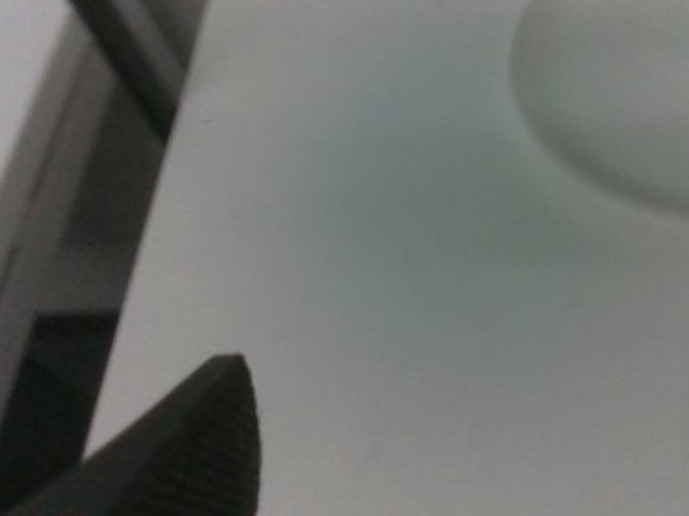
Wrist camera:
Measured from the fingertips, the thin dark pole is 329 mm away.
